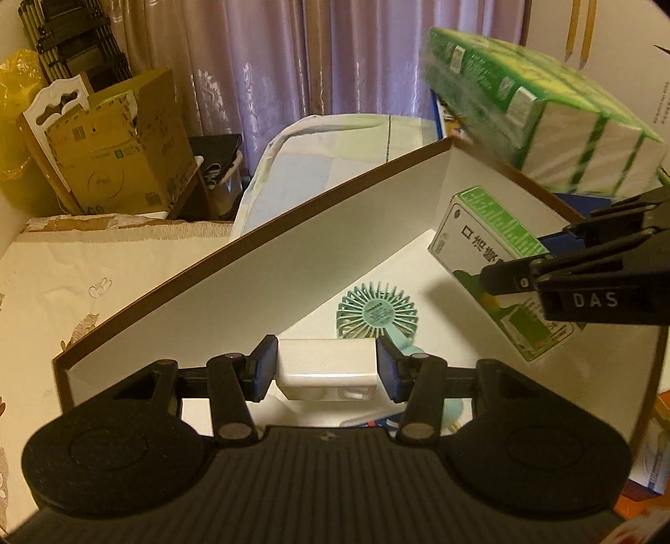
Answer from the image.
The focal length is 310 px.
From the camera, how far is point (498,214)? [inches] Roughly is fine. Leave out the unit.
7
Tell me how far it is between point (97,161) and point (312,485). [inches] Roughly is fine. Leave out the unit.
40
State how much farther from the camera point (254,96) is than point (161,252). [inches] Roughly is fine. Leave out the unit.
21
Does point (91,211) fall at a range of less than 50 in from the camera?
yep
